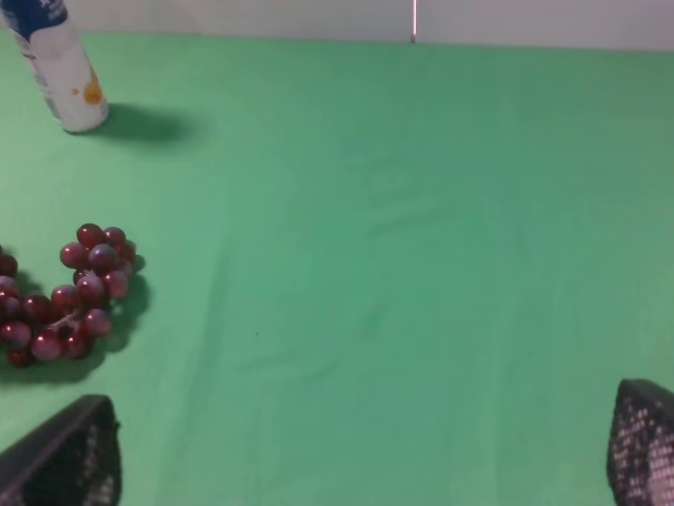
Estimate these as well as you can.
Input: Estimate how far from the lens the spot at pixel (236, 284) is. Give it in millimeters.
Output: Close to 454 millimeters.
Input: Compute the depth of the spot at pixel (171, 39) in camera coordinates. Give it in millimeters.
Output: Around 686 millimeters.
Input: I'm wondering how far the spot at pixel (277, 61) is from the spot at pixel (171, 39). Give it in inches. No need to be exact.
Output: About 5 inches, straight-line.
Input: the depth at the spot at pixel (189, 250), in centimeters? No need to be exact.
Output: It's about 48 centimeters away.
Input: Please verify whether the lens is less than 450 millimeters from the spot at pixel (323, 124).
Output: Nope.
